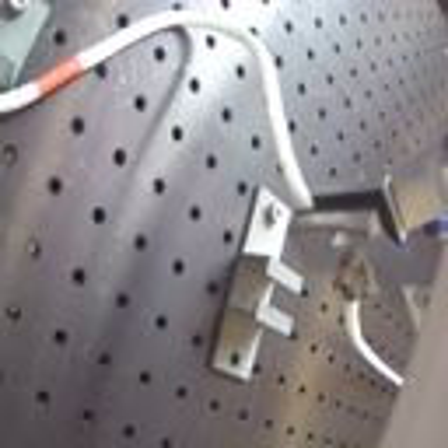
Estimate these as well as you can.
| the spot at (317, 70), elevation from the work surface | 0.000 m. |
